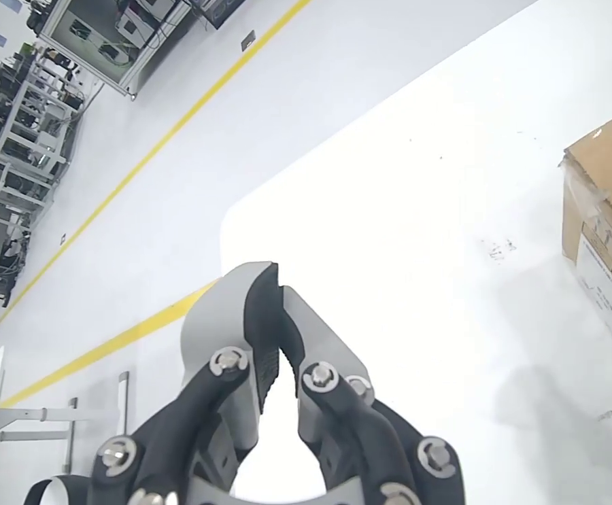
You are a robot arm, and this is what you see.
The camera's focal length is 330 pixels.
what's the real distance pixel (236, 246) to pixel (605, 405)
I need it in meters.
0.51
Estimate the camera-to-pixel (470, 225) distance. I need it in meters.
0.37
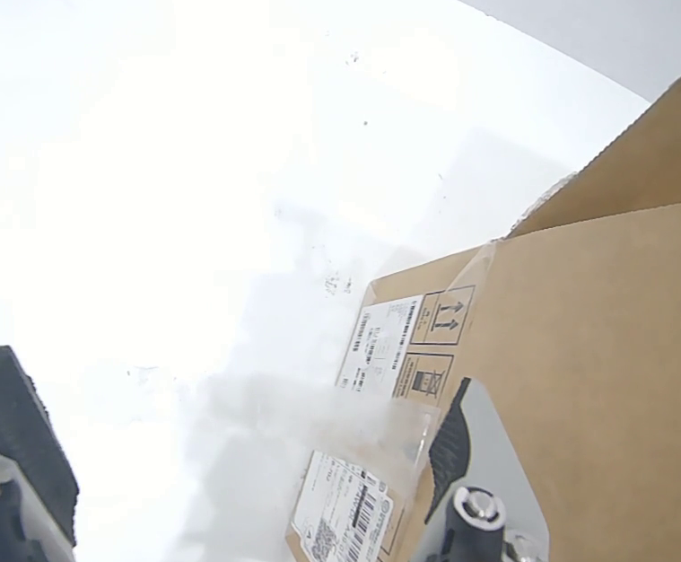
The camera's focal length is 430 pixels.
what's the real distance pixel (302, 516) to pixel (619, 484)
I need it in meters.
0.25
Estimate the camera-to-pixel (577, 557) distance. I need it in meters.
0.13
